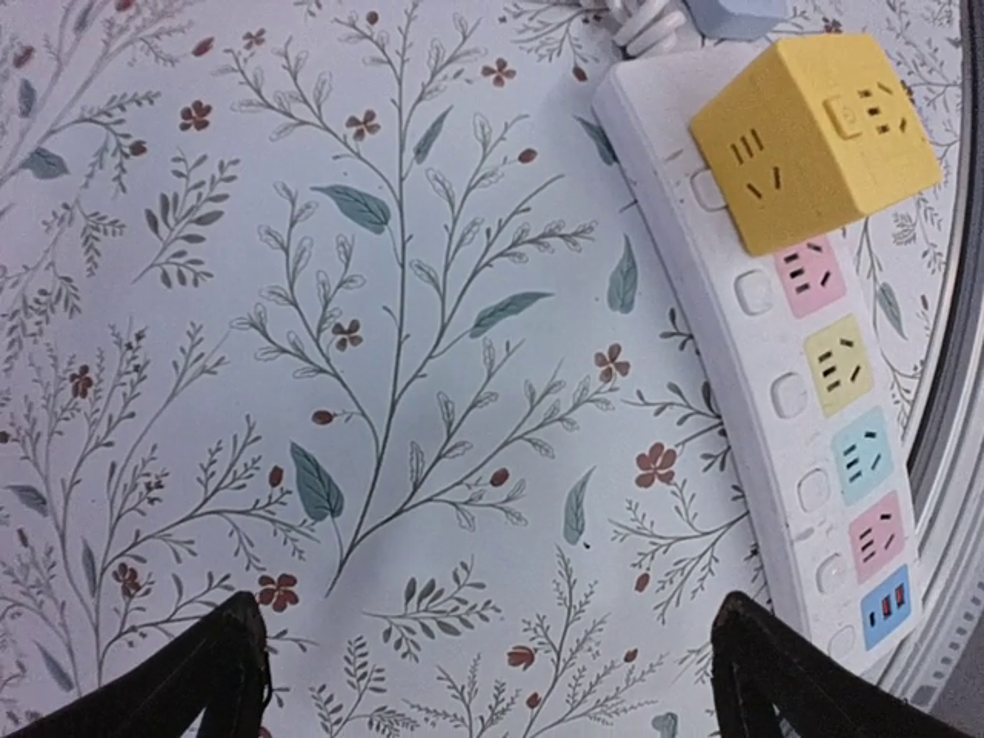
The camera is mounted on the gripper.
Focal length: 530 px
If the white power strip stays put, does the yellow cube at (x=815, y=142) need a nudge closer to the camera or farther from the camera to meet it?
farther
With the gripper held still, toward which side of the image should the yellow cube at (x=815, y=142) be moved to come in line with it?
left
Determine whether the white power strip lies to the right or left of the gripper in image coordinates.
right
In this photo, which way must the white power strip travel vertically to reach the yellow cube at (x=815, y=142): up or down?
up
